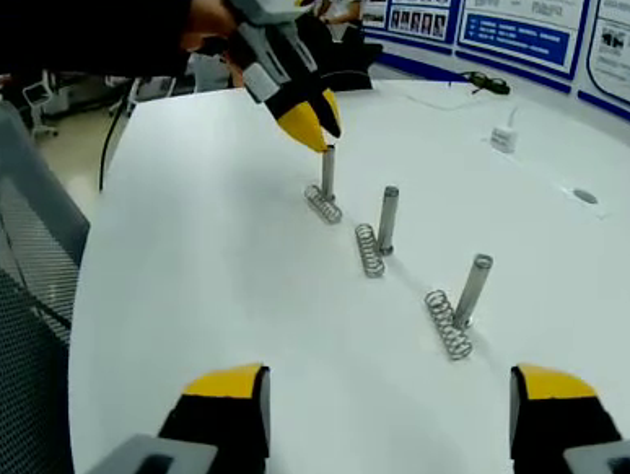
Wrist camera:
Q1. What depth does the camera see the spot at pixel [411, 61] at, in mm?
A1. approx. 3091 mm

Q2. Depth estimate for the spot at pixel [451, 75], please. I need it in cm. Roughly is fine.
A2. approx. 263 cm

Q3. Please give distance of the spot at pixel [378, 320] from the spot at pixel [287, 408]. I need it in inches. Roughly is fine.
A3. approx. 3 in

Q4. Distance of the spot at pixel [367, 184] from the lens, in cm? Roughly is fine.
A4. approx. 38 cm

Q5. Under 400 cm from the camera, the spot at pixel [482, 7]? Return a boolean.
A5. true

